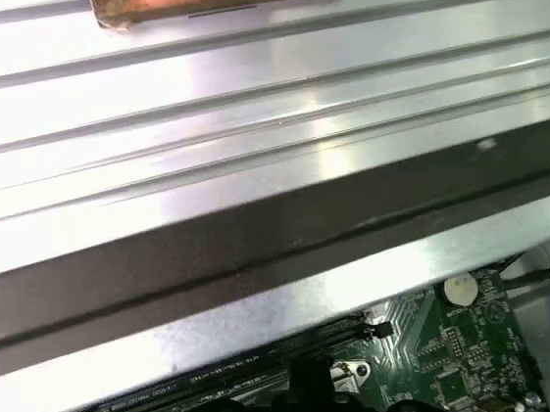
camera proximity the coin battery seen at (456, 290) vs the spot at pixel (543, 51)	The coin battery seen at (456, 290)
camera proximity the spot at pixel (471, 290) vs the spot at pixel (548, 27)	The spot at pixel (471, 290)
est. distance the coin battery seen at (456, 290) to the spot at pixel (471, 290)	9mm
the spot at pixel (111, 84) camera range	224mm
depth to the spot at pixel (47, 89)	219mm
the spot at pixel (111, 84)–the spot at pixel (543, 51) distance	283mm
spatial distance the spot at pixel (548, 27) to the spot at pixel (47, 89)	326mm
